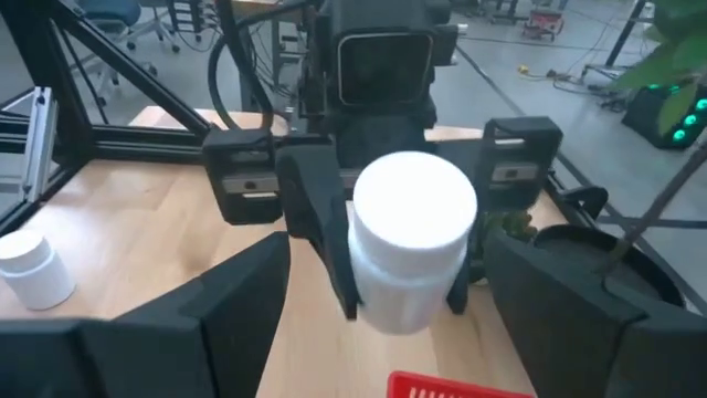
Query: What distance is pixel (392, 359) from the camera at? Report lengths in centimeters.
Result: Approximately 33.2 cm.
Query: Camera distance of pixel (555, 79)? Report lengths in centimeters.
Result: Approximately 364.8 cm.
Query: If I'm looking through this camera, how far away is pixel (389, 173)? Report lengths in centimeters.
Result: Approximately 10.9 cm.
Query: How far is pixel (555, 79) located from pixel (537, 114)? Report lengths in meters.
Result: Approximately 0.934 m.
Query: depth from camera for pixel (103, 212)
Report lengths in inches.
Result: Approximately 17.6 in.
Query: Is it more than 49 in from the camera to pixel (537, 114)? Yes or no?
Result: Yes.
